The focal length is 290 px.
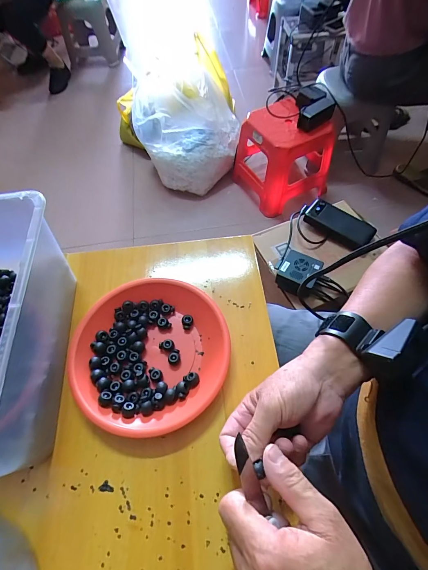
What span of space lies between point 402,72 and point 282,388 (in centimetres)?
94.9

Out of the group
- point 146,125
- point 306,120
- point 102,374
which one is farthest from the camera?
point 146,125

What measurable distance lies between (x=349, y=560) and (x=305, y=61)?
1477mm

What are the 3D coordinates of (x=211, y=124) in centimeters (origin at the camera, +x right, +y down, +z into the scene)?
(-0.8, -55.3, 100.8)

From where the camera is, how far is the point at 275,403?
0.261m

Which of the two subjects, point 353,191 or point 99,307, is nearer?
point 99,307

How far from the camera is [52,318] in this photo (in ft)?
1.216

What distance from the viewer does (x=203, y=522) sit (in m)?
0.299

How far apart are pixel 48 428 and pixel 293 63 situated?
1.385 meters

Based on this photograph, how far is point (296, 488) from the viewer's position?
225mm

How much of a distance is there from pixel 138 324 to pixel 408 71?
3.172 ft

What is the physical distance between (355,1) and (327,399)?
133.8 cm

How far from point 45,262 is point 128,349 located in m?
0.156

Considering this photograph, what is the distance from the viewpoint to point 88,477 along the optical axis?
320 mm

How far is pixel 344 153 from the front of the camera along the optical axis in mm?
1058

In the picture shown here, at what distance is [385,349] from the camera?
0.258m

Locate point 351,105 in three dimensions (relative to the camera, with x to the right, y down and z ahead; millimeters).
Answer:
(408, -535, 872)

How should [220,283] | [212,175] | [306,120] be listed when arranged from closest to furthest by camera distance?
[220,283]
[306,120]
[212,175]

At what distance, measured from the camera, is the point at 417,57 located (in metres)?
0.752

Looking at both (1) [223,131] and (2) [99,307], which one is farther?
(1) [223,131]

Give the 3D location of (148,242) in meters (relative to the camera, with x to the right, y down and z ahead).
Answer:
(-0.235, -0.154, 1.057)

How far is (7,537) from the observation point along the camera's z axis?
0.279 meters

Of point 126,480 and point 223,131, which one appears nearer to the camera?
point 126,480
